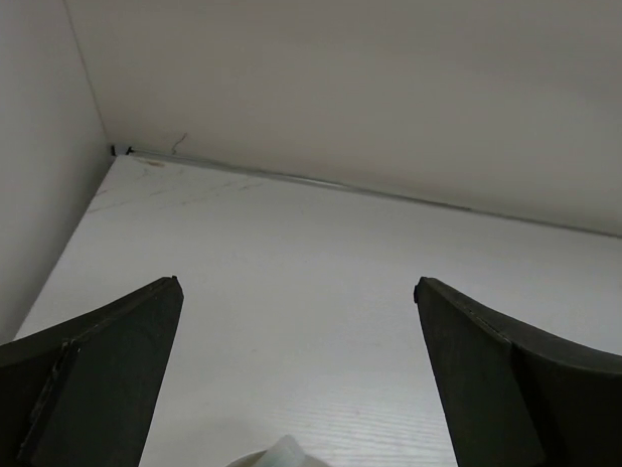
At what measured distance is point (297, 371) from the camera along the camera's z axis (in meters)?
0.434

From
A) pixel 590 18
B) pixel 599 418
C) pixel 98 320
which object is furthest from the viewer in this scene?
pixel 590 18

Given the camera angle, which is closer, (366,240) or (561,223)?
(366,240)

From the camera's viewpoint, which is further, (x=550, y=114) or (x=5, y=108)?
(x=550, y=114)

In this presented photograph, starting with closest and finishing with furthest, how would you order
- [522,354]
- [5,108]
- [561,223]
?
1. [522,354]
2. [5,108]
3. [561,223]

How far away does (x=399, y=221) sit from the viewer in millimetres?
631

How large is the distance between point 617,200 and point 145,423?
2.707 feet

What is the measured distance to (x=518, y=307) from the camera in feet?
1.839

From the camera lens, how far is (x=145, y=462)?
349 millimetres

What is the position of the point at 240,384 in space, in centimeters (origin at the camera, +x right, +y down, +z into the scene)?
(-7.5, 16.0, 41.1)

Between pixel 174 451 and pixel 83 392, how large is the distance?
32.8 cm

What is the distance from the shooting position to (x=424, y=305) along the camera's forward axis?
141 mm

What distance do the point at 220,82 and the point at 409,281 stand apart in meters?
0.383

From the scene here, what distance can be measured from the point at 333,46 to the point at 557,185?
44.8 centimetres

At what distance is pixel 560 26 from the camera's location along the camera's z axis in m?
0.480

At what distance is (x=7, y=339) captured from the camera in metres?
0.415

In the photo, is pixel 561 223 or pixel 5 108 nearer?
pixel 5 108

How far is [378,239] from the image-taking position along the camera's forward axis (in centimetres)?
59.6

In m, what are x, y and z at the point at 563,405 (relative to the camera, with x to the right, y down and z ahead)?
(0.041, 0.028, 0.062)

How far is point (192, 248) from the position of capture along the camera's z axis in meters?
0.517

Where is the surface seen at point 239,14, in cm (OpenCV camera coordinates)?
(-8.8, -26.8, 48.6)

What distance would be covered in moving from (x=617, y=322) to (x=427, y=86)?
1.486 ft

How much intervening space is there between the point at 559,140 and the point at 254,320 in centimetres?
52.7
